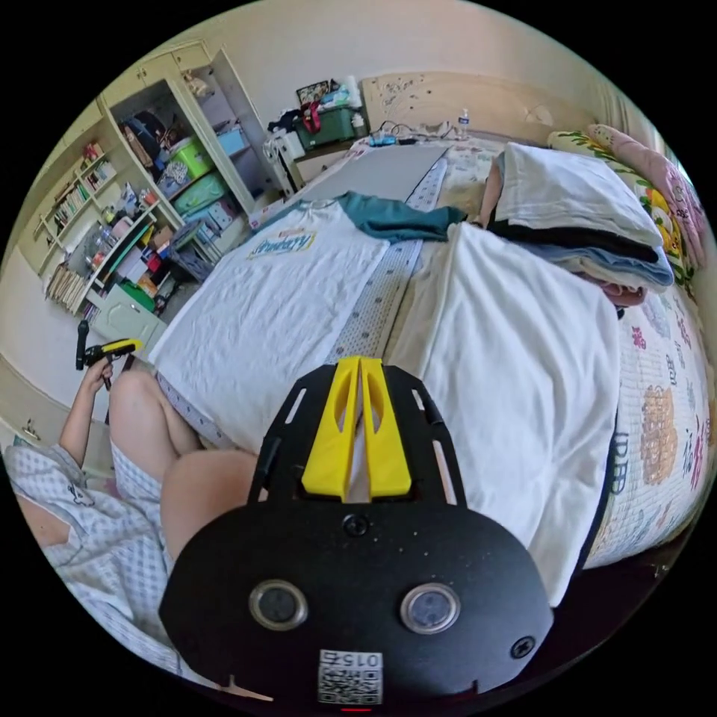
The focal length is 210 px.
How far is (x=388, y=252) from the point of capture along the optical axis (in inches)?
18.64

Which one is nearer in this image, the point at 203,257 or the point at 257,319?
the point at 257,319

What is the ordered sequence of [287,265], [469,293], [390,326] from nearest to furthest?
[469,293], [390,326], [287,265]

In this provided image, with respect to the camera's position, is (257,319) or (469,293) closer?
(469,293)

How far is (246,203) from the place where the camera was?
2070mm

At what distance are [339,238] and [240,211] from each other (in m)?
2.935

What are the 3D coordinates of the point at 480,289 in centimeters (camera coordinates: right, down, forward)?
(16.6, -10.4, 25.6)

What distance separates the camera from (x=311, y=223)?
628mm

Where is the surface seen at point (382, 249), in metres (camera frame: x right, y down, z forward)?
(0.054, -0.286, 0.481)

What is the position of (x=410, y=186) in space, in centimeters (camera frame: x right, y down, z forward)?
(19.5, -70.2, 64.5)

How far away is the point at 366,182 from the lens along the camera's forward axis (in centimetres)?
74.8

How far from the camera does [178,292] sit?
7.017 ft

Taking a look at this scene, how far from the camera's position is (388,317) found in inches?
15.21

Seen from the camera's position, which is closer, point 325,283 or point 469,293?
point 469,293

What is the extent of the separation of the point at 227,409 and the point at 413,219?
2.072 ft

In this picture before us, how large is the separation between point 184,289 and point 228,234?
3.087 ft

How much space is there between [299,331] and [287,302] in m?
0.100

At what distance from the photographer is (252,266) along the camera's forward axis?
0.586 meters

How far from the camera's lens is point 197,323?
52.9 cm

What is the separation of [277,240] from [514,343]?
2.482 ft

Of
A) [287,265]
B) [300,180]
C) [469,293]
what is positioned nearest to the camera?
[469,293]

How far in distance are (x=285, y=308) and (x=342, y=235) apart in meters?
0.290

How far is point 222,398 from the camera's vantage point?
1.232 ft
